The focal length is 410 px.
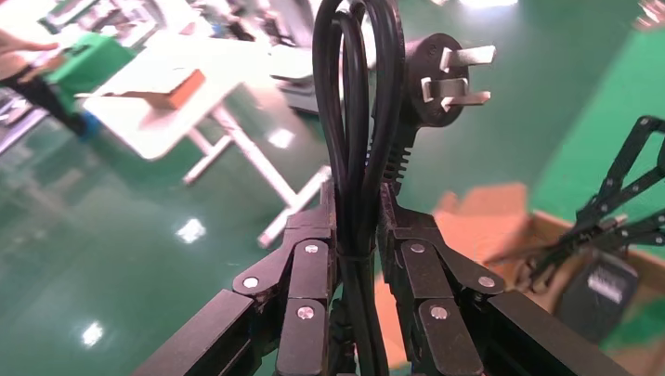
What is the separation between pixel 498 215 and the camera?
1.723 ft

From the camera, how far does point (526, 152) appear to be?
5.067ft

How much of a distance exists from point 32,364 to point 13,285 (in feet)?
2.727

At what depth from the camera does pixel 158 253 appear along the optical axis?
2.144 m

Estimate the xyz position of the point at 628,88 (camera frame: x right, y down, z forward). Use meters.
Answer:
(0.440, -0.148, 0.597)

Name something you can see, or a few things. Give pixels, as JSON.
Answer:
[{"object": "power cord", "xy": [357, 107]}]

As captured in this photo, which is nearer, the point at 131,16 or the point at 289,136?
the point at 289,136

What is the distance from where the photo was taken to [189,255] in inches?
79.97

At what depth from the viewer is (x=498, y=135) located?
165.3 cm

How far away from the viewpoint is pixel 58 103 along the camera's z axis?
330.5 cm

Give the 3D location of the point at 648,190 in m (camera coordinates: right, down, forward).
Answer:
(0.392, 0.003, 0.495)

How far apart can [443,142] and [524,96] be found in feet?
1.282

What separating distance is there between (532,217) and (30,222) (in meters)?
3.652

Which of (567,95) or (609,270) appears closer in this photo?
(609,270)

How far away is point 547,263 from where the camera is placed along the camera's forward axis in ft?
1.442

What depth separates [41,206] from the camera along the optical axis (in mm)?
3173

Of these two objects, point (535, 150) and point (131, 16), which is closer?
point (535, 150)

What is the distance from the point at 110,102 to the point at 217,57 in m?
0.475
